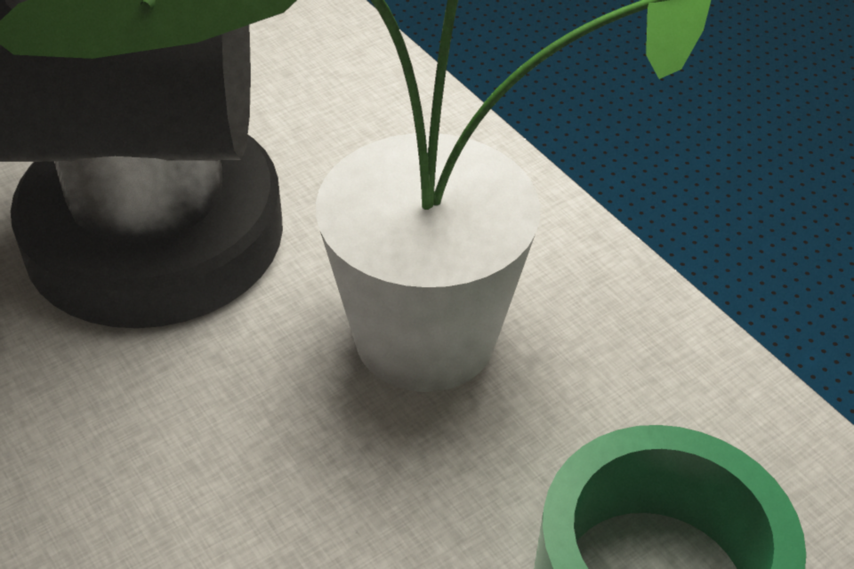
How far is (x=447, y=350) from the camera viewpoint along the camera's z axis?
0.527 meters

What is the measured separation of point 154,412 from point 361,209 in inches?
5.44

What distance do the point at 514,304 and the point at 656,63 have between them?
0.543ft

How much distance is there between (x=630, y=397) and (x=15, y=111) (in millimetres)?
303

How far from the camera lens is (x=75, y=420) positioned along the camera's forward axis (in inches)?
21.33

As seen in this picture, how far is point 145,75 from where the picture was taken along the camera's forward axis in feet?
1.607

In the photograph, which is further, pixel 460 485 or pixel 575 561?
pixel 460 485

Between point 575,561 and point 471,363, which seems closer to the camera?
point 575,561

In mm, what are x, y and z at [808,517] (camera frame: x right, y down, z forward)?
(165, 101, 512)

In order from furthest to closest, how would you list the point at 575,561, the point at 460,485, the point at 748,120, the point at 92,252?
the point at 748,120 > the point at 92,252 > the point at 460,485 > the point at 575,561

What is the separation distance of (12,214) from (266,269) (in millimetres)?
128

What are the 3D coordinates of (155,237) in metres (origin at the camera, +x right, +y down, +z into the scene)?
(-0.132, -0.023, 0.572)

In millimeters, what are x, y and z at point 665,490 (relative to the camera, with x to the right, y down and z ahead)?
(101, 87, 498)

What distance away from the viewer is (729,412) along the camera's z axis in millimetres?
551

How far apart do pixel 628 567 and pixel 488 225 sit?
0.156 metres

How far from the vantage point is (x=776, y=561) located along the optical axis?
1.454ft

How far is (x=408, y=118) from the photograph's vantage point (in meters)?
0.695

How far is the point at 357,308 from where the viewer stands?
51.9cm

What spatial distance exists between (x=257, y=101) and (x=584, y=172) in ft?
3.650

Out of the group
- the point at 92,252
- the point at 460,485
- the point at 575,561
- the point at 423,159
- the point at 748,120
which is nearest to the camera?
the point at 575,561

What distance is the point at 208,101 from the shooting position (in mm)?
498

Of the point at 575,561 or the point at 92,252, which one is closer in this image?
the point at 575,561

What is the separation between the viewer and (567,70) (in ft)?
6.341
